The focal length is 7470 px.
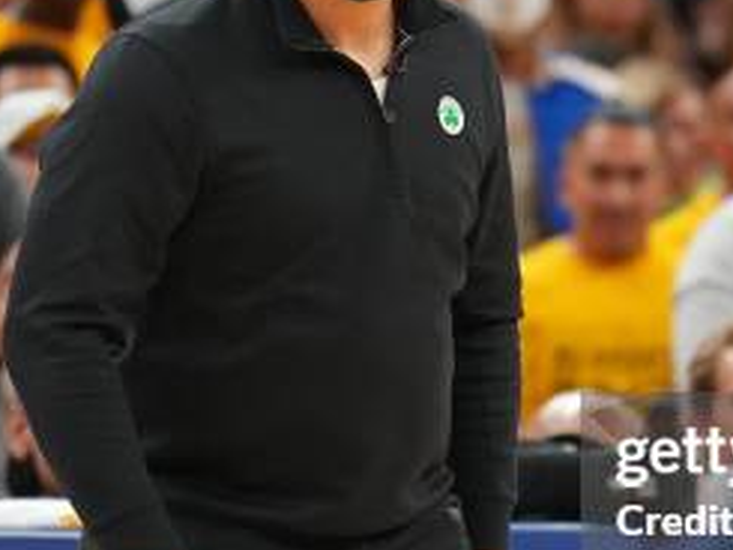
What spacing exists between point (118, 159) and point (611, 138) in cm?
932

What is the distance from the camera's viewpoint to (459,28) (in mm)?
9179

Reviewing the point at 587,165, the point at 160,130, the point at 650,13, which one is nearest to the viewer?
the point at 160,130

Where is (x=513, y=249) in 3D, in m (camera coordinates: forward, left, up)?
(9.27, -0.18, 0.03)

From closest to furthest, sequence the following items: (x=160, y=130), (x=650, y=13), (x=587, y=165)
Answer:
(x=160, y=130)
(x=587, y=165)
(x=650, y=13)

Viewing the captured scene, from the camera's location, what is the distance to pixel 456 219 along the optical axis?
8937mm

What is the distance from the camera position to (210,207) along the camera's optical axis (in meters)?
8.67

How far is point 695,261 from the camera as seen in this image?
16652mm

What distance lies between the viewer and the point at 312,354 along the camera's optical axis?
341 inches

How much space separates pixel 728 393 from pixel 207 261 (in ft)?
15.8

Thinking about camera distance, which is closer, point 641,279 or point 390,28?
point 390,28

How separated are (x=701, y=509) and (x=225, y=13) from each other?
9.84ft

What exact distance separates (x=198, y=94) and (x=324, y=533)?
0.54 metres

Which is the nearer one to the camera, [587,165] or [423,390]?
[423,390]

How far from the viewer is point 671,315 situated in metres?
17.6

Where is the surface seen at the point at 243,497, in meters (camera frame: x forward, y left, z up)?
(8.73, 0.14, -0.26)

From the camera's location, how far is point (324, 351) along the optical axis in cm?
868

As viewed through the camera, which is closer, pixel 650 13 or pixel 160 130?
pixel 160 130

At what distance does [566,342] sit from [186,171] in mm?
9166

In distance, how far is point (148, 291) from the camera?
28.6 feet

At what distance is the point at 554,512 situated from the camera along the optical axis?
12303 millimetres

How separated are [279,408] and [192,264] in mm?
198

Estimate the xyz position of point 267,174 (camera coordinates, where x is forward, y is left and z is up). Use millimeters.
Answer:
(8657, 114, 116)
